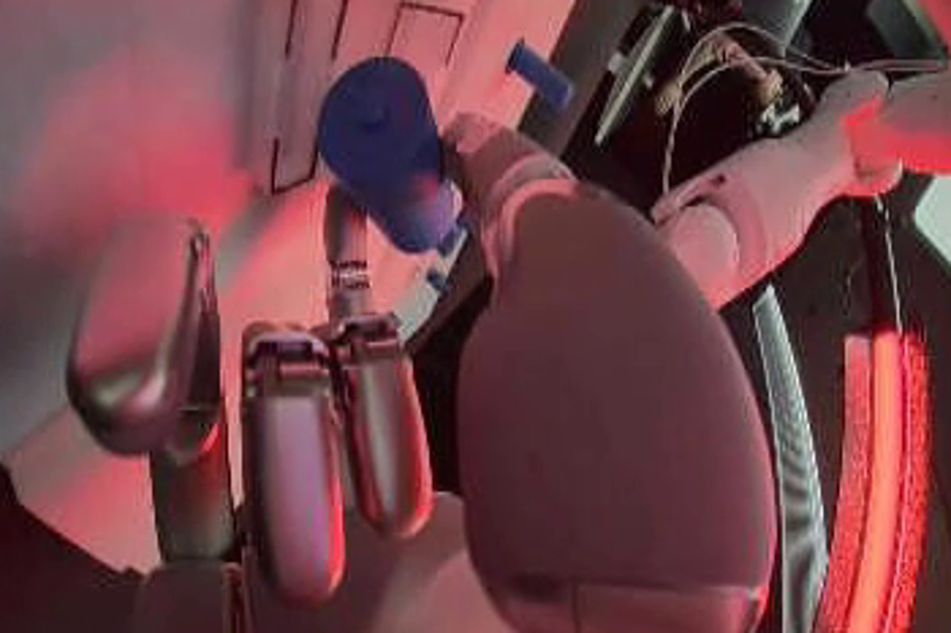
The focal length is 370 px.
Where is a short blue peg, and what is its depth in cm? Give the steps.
Pixel: (539, 74)
Endpoints: (512, 51), (569, 102)
Size in the image = √((569 − 512)² + (102 − 51)²) = 76 px
Actual size ≈ 4.3 cm
Distance = focal length × actual size / size in the image = 370 × 4.3 / 76 = 20.9 cm
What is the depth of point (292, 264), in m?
0.159
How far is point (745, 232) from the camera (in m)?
0.286
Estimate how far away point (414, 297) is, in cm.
36.4
